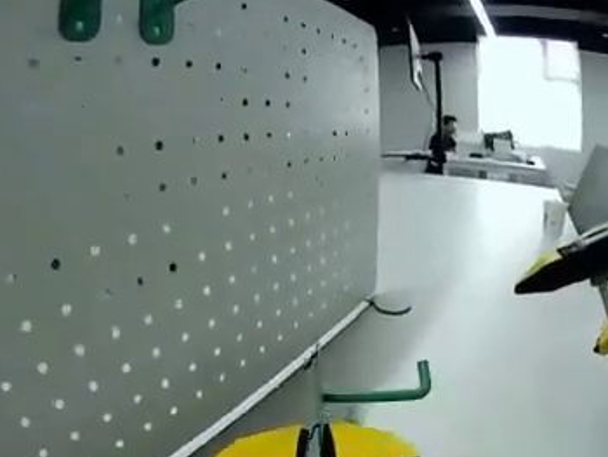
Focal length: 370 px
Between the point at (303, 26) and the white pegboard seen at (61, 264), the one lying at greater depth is the point at (303, 26).
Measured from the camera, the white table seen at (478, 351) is 368 mm away.
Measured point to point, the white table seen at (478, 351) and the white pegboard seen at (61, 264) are 404 mm apart.
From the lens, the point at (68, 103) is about 153 mm away.
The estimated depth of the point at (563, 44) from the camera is 3911 mm.
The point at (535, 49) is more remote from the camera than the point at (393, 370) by 3817 mm.
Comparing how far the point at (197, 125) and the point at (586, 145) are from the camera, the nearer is the point at (197, 125).
